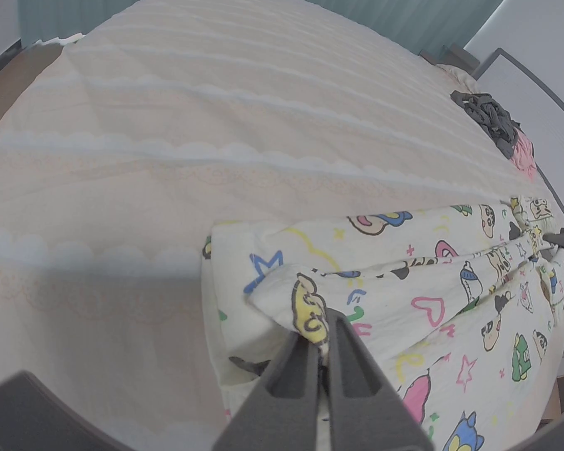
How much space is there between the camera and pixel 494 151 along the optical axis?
42.6 cm

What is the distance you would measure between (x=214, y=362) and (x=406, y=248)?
0.431ft

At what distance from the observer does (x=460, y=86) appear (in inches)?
35.45

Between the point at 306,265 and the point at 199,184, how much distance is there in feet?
0.26

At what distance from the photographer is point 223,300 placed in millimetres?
90

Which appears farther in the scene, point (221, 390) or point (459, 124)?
point (459, 124)

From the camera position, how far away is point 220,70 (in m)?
0.19

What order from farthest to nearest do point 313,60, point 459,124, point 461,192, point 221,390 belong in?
point 459,124 → point 313,60 → point 461,192 → point 221,390

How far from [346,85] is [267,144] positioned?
0.644 feet

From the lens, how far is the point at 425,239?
14.2 centimetres

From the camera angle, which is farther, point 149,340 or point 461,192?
point 461,192

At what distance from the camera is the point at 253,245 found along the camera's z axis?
106 mm

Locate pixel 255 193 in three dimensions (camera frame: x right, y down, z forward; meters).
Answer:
(-0.017, -0.020, 0.136)

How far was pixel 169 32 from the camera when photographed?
211 mm

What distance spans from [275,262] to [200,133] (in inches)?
4.28

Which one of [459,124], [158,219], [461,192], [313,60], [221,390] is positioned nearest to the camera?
[221,390]

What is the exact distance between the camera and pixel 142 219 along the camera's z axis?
109mm

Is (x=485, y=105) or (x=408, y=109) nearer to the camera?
(x=408, y=109)

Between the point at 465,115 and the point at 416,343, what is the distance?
0.79 metres

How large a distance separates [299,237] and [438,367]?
10.6cm

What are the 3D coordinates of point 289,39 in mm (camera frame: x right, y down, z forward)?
(0, -321, 296)

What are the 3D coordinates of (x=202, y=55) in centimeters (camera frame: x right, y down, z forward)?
(-9.9, -18.8, 20.0)

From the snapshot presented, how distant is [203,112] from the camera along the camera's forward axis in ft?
0.52
